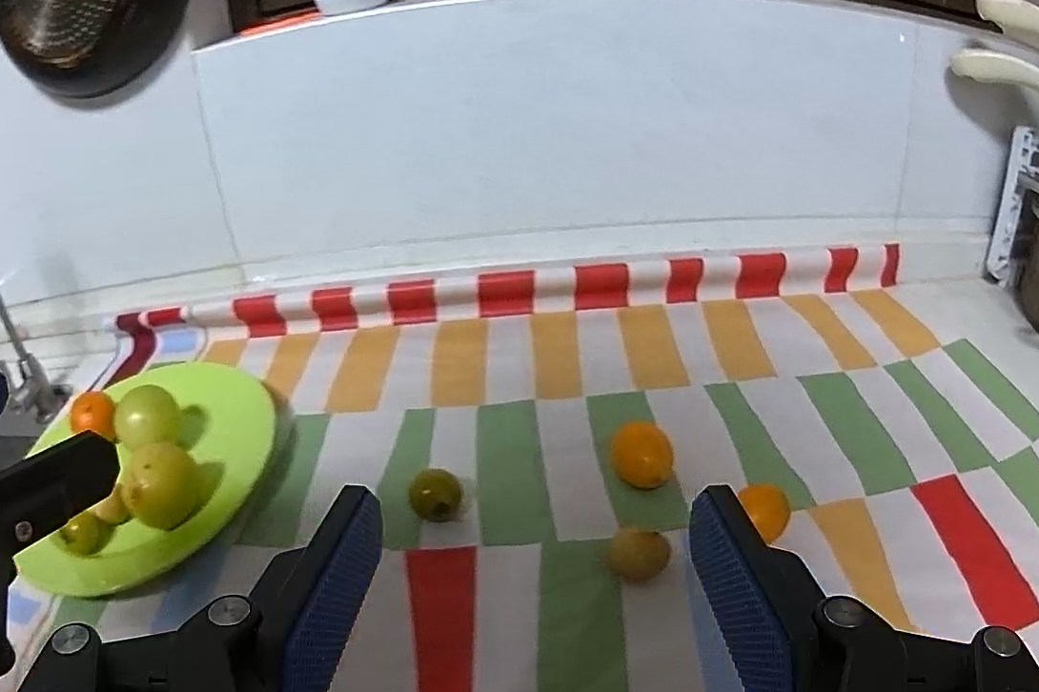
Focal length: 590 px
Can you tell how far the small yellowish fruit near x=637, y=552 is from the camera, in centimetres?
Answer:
24.8 centimetres.
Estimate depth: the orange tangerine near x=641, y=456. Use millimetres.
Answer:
295 millimetres.
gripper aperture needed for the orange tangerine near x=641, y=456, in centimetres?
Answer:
3.4 centimetres.
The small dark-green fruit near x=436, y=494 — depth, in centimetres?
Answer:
28.4 centimetres.
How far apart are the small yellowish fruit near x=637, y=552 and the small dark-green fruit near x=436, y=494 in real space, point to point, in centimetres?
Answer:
10.4 centimetres.
